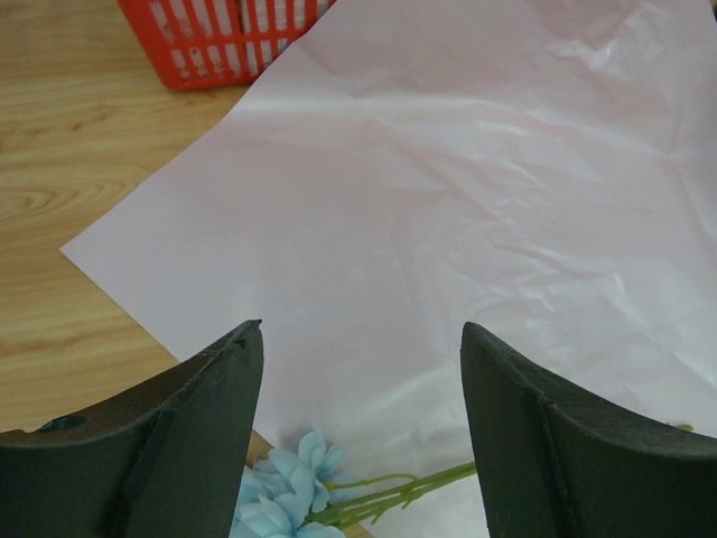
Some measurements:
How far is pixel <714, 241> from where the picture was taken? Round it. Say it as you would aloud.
forty-five centimetres
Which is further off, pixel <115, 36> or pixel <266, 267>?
pixel <115, 36>
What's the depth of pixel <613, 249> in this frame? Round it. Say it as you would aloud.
forty-three centimetres
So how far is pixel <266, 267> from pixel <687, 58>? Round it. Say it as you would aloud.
forty-one centimetres
